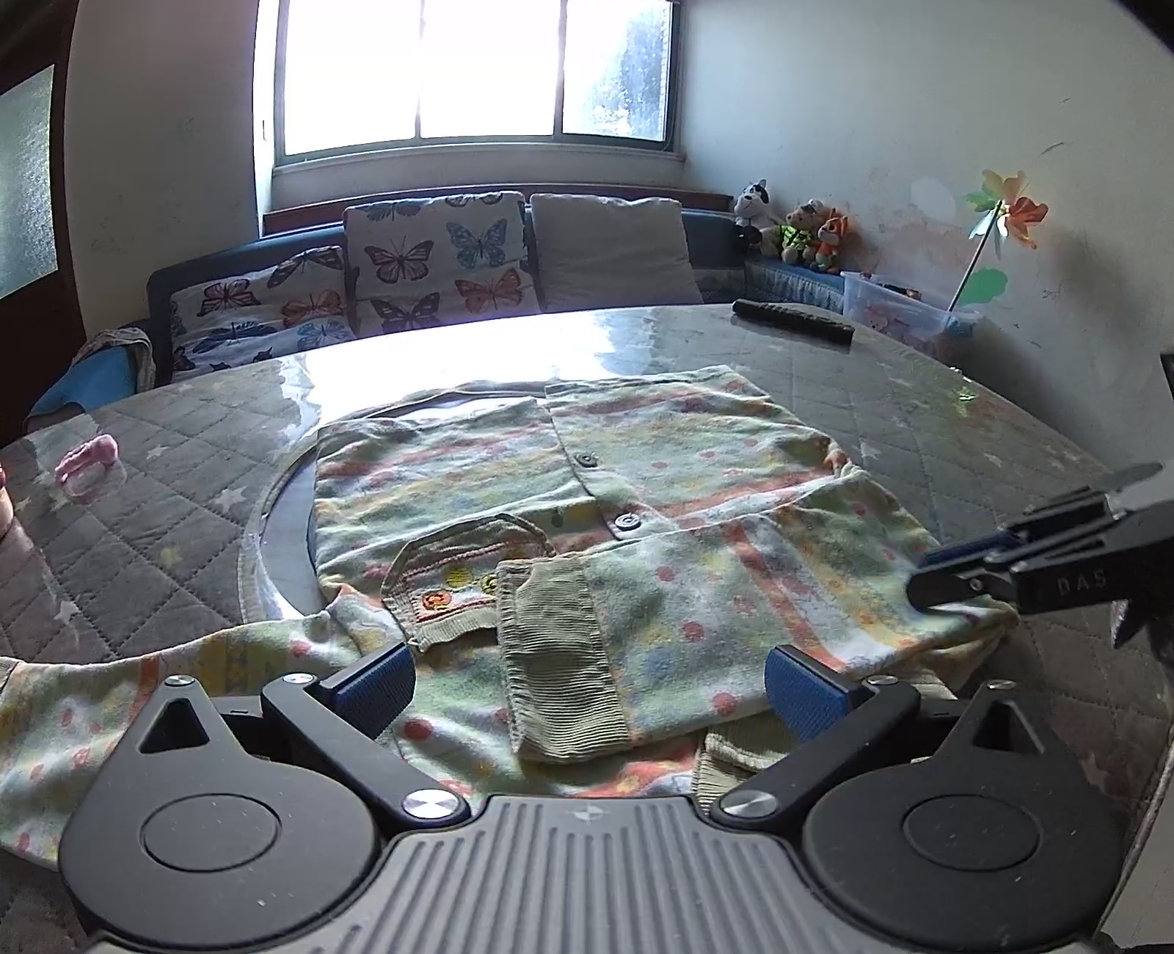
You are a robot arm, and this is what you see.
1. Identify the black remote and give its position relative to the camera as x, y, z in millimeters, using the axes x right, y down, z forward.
(257, -252, 642)
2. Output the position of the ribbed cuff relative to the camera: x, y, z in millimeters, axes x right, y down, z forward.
(-13, 53, 193)
